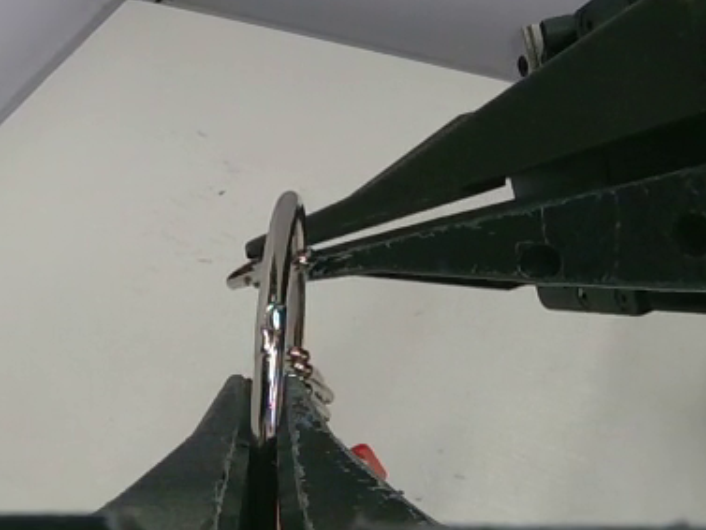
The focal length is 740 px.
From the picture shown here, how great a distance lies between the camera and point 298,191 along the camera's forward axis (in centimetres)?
63.1

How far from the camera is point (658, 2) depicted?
0.421 feet

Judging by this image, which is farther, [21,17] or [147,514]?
[21,17]

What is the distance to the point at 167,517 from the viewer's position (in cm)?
7.4

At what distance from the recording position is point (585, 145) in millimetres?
146

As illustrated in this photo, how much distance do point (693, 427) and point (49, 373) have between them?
44.8 cm

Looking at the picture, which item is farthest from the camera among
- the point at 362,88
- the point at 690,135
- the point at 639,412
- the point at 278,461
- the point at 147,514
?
the point at 362,88

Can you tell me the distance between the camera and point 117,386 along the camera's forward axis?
1.703 feet

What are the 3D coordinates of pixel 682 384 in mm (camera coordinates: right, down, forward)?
(218, 81, 511)

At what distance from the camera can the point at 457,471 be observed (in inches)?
18.75

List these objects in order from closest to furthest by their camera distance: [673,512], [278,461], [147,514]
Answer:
1. [147,514]
2. [278,461]
3. [673,512]

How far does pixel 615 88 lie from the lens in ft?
0.456

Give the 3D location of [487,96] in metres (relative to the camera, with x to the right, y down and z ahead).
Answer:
(0.121, -0.154, 0.698)

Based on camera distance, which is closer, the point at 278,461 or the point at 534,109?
the point at 278,461

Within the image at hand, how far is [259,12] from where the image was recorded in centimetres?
85.0

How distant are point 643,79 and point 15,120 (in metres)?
0.699

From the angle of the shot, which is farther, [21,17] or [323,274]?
[21,17]

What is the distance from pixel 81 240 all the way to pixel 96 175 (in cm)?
7.8

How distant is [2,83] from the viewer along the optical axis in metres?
0.730

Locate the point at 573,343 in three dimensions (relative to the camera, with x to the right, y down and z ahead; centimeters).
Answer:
(15.3, 5.6, 53.2)

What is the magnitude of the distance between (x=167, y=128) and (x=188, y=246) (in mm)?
152

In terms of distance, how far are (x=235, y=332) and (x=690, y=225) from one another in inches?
17.35

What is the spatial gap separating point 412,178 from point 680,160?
0.181 feet
